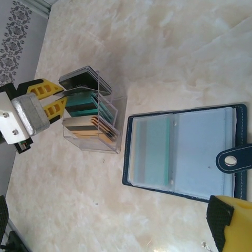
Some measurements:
**Question:** Measured only along the gripper's pointing direction, how far away from the fingertips is the card holder near column 185, row 152?
**Answer:** 13.4 cm

**Question:** How much lateral travel brings the tool tip in line with the card holder near column 185, row 152?
**Answer:** right by 9.1 cm

